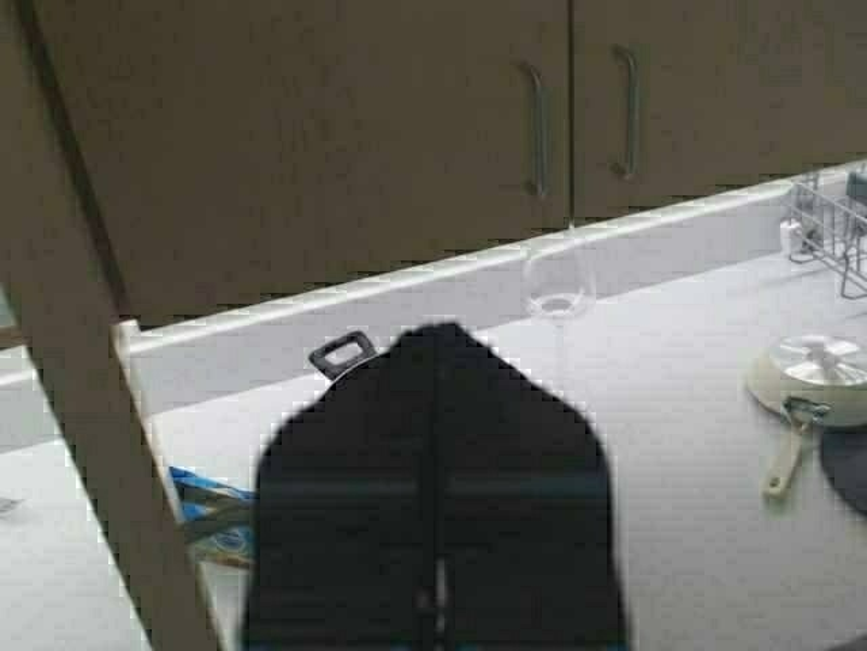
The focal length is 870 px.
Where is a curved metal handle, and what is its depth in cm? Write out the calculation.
Position in the image: (537, 186)
Edges: (531, 64), (541, 198)
Size in the image = √((541 - 531)² + (198 - 64)²) = 134 px
True size ≈ 10.5 cm
Distance from the camera = focal length × true size / size in the image = 870 × 10.5 / 134 = 68.2 cm
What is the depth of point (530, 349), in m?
1.084
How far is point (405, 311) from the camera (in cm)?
107.8
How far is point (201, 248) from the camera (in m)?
0.624
